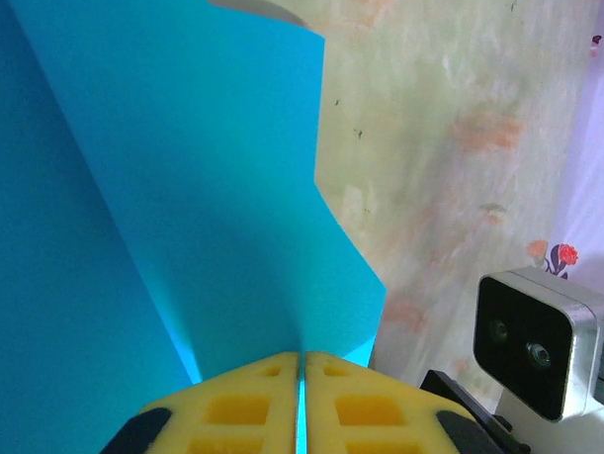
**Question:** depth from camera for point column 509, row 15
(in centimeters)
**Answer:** 22.7 cm

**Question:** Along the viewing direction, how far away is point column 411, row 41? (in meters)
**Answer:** 0.146 m

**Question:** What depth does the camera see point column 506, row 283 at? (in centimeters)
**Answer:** 14.4 cm

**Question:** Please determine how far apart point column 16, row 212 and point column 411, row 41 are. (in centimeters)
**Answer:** 13.9 cm

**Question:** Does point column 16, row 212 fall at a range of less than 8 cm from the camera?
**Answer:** Yes

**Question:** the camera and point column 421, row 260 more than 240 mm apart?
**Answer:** No

